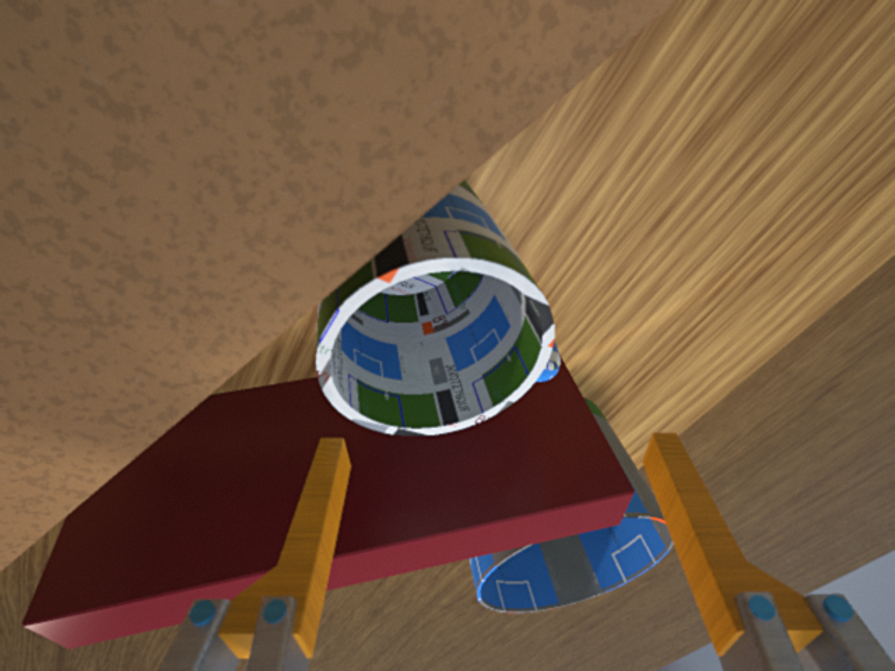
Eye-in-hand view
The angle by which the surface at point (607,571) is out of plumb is 1 deg.
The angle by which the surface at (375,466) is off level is 90 deg.
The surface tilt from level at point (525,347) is 89 deg.
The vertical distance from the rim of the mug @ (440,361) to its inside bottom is 75 mm.
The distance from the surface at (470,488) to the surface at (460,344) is 62 mm.
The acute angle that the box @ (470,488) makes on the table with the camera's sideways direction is 2 deg.
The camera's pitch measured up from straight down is 43 deg.
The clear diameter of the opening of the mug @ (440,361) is 65 mm.
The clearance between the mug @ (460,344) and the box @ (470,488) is 41 mm.
